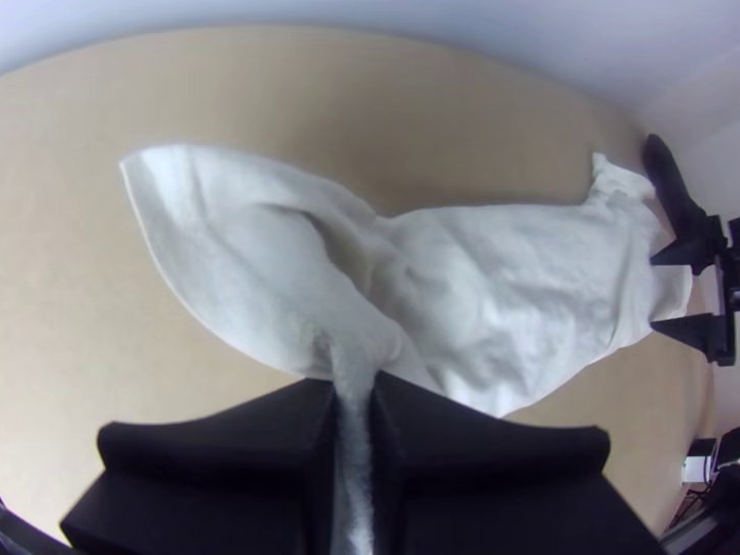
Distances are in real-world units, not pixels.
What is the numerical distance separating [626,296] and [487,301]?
195mm

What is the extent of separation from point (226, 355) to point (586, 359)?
0.257m

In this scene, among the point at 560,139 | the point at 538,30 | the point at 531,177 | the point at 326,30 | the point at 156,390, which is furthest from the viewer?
the point at 538,30

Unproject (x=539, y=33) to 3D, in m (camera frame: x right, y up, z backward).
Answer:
(0.276, 0.390, -0.420)

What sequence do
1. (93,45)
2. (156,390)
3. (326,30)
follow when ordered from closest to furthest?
(156,390), (93,45), (326,30)

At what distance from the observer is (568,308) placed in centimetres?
24.2

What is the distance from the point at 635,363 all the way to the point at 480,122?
0.313 meters

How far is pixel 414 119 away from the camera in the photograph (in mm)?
257

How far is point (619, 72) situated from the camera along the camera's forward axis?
53.4cm

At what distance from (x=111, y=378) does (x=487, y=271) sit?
0.742 feet

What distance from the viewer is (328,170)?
213 mm

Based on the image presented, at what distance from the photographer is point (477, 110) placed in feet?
0.972

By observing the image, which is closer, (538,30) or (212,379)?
(212,379)

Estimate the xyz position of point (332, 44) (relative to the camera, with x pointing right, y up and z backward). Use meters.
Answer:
(-0.029, 0.195, -0.250)

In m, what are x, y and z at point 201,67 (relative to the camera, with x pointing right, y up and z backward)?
(-0.116, 0.150, -0.197)

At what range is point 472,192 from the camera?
25.9 centimetres

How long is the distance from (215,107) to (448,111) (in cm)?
18.9

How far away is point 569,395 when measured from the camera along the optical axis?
25.1 cm

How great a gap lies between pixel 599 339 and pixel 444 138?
0.210 metres

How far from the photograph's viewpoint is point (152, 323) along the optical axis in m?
0.151

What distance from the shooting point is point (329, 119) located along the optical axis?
22.5cm

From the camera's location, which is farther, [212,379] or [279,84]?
[279,84]

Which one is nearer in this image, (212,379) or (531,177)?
(212,379)
